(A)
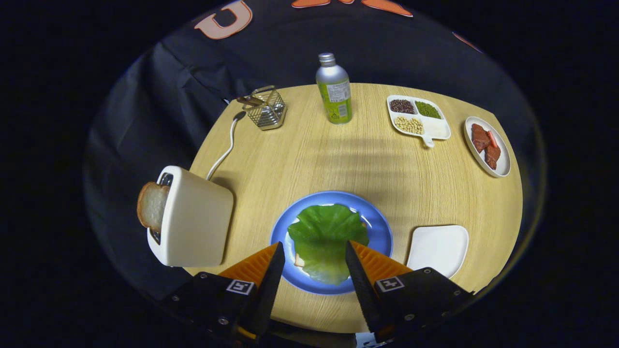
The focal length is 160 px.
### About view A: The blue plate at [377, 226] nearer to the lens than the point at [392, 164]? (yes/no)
yes

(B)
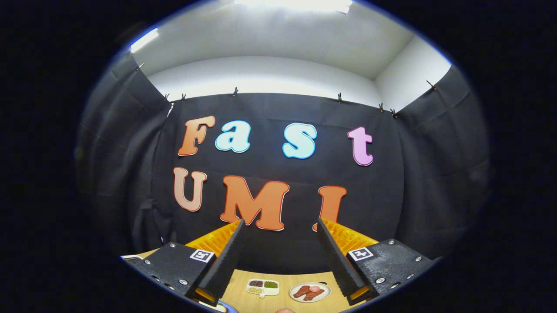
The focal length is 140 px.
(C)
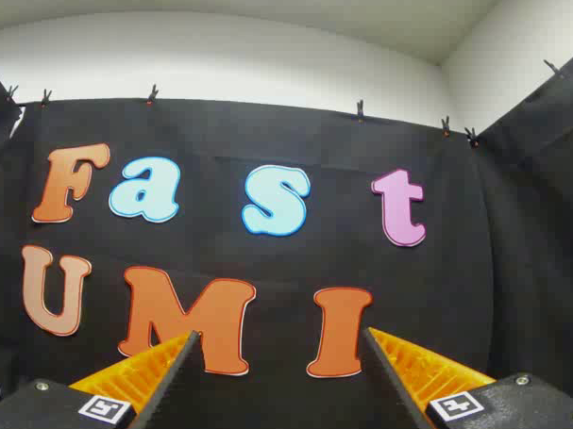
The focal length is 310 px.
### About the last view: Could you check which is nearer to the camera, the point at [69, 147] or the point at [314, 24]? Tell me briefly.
That's the point at [69, 147].

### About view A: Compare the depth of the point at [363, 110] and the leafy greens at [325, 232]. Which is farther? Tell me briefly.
That's the point at [363, 110].

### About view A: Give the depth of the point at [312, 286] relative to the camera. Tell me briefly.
About 0.213 m.

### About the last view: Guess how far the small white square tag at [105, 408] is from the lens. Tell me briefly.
Estimated at 0.059 m.

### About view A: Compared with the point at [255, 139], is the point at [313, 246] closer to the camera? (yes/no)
yes

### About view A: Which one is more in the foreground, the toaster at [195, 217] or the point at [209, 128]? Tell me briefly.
The nearer one is the toaster at [195, 217].

